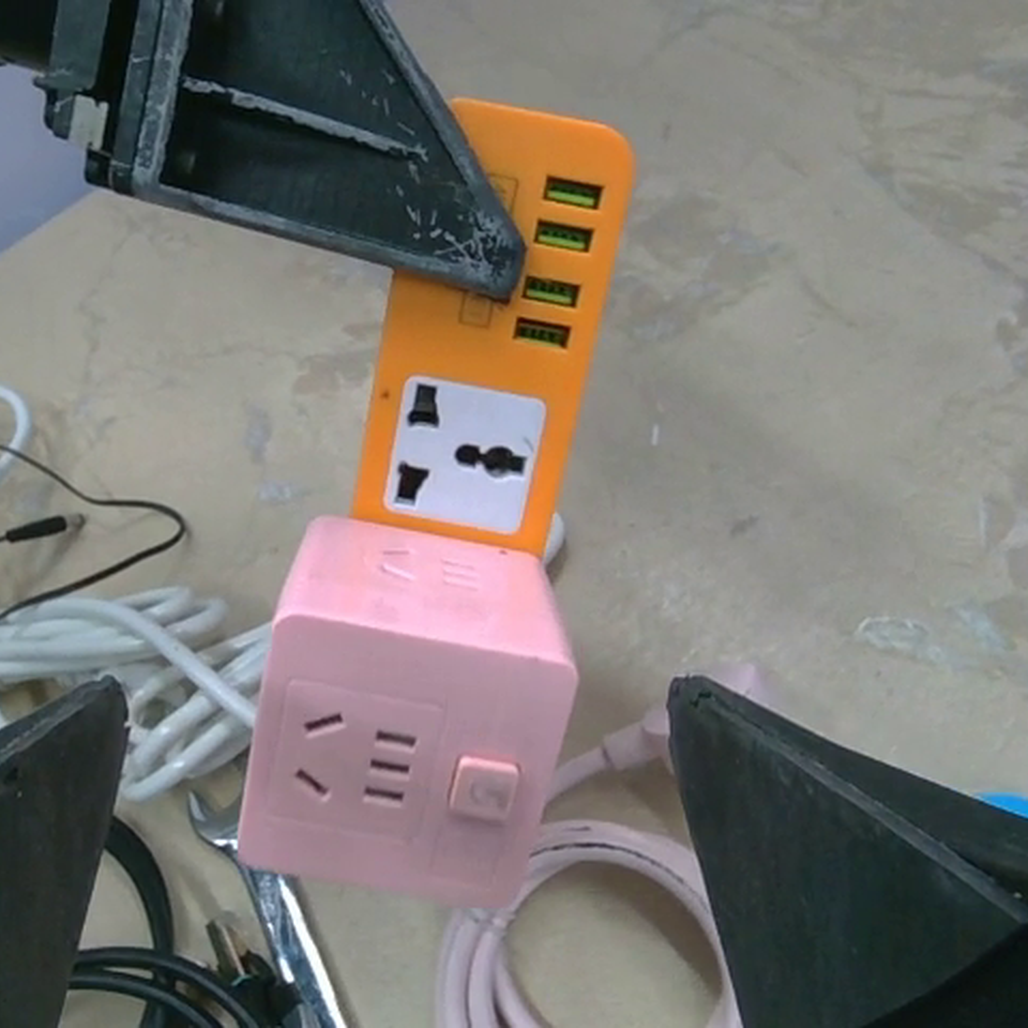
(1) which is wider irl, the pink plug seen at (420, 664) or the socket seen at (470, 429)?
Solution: The pink plug.
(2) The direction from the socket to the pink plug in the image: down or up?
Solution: Down.
